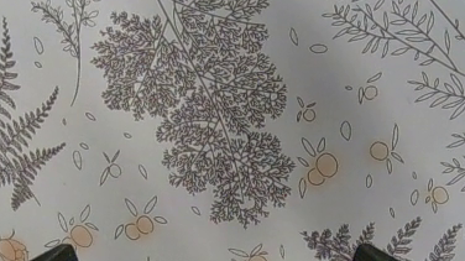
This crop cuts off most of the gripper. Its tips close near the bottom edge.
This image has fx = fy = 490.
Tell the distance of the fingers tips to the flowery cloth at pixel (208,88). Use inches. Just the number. 4.1
